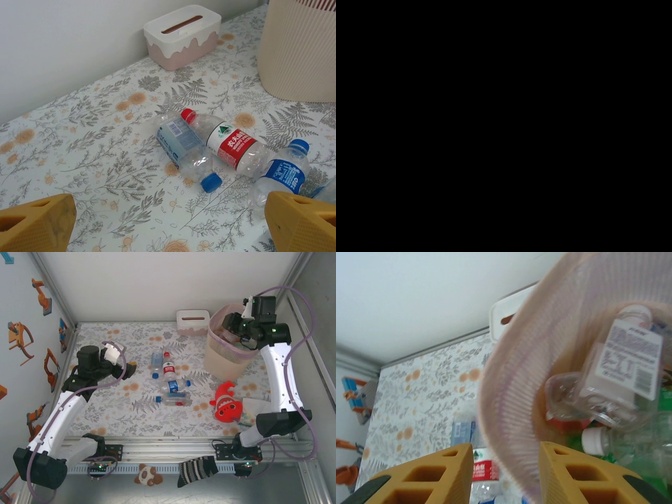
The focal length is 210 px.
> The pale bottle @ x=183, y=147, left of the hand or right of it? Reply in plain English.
Right.
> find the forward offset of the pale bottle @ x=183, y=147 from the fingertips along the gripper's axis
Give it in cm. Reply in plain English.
23.1 centimeters.
